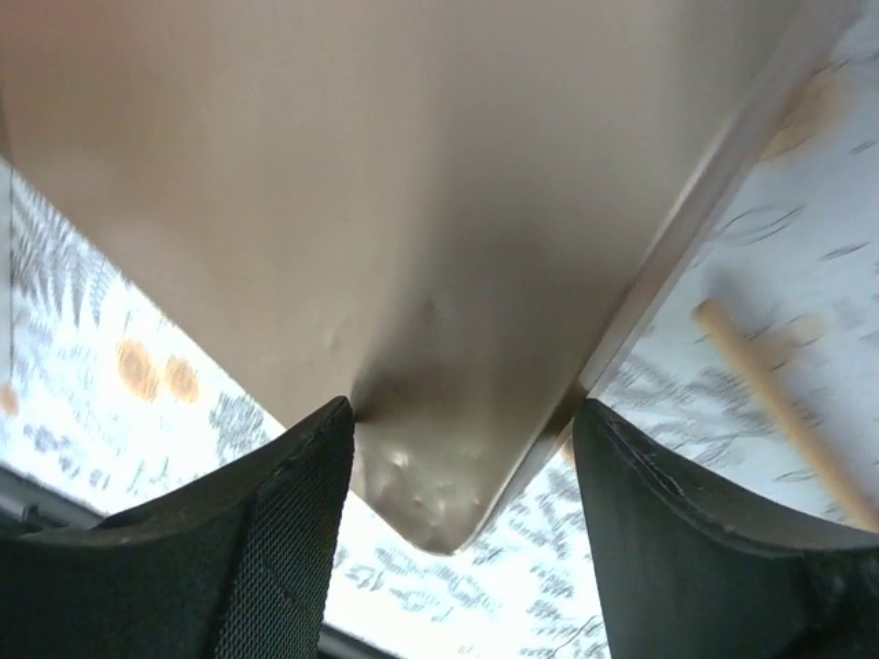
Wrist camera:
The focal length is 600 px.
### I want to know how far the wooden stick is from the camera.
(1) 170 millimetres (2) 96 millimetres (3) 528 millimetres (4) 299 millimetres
1

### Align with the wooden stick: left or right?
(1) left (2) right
2

